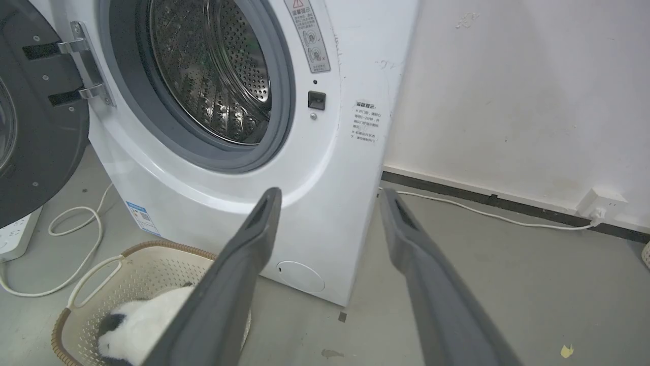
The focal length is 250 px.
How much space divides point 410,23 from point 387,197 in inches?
7.90

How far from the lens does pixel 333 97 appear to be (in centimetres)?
30.6

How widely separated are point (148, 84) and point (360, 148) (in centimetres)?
42.3

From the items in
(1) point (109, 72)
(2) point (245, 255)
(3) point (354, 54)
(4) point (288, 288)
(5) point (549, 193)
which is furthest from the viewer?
(5) point (549, 193)

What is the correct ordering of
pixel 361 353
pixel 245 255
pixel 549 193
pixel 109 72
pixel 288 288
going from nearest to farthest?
pixel 245 255
pixel 109 72
pixel 361 353
pixel 288 288
pixel 549 193

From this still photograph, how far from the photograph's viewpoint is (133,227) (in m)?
0.745

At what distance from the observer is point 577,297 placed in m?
0.623

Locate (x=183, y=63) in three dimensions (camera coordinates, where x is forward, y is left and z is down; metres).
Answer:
(0.465, 0.265, -0.222)

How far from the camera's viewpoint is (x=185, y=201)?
527mm

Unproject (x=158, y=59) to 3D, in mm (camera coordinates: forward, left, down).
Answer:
(462, 311, -230)

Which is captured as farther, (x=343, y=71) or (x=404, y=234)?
(x=343, y=71)

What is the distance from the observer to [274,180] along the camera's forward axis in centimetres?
42.7

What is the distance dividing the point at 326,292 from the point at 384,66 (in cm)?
47.9

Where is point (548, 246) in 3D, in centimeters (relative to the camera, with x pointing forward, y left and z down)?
(75.1, -70.5, 20.4)

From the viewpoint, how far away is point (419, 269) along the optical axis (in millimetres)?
73

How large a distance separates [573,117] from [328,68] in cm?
76.3

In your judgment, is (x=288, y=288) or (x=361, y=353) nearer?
(x=361, y=353)

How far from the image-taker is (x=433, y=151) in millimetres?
841

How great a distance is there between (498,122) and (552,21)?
26.6 centimetres

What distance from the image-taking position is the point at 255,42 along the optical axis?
382 mm

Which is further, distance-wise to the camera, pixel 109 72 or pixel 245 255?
pixel 109 72

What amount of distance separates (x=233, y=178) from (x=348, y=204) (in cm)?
22.6

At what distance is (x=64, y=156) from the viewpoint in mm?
432
